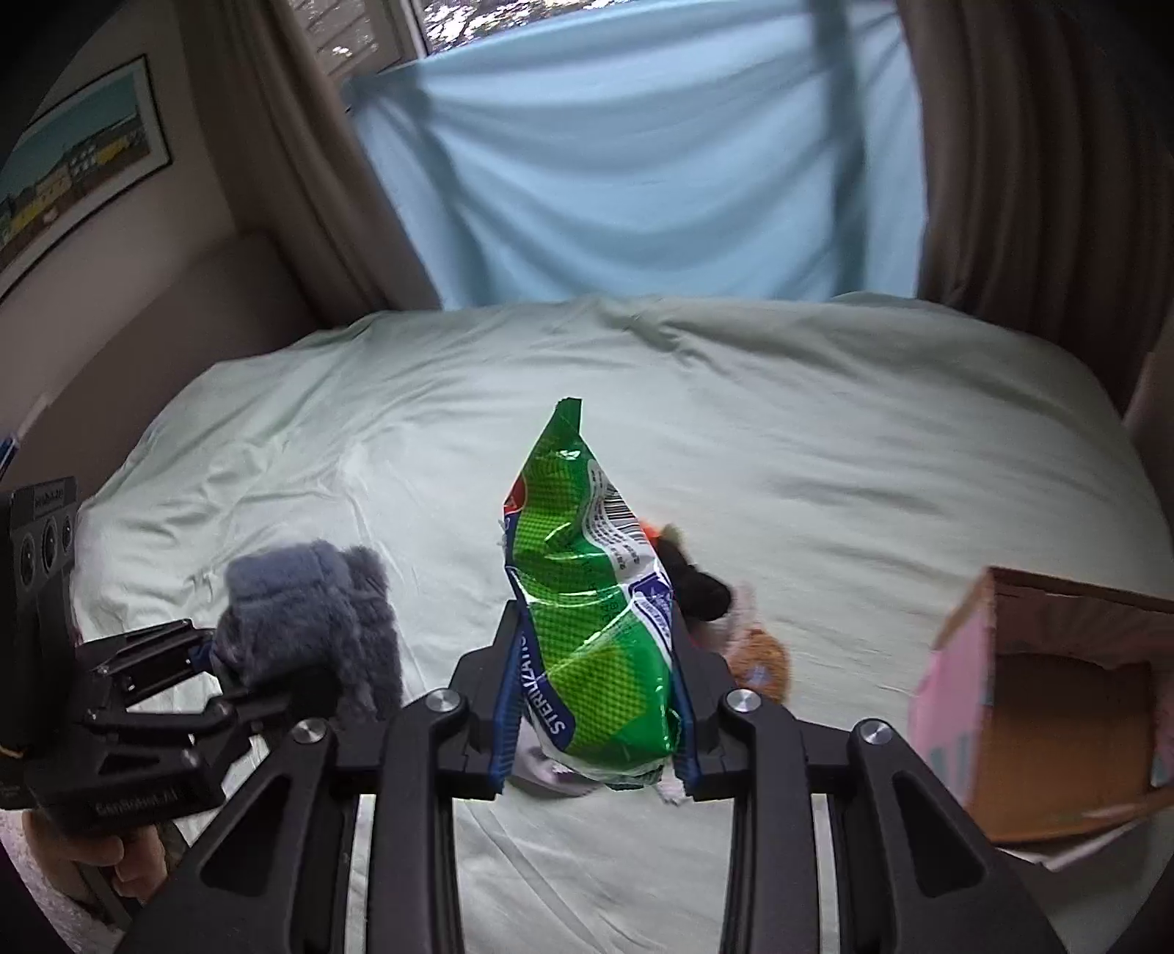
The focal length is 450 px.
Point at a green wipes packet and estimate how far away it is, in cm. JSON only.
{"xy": [588, 581], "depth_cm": 10.8}
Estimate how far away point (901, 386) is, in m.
0.436
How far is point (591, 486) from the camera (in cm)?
11.7
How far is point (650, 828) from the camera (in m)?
0.239
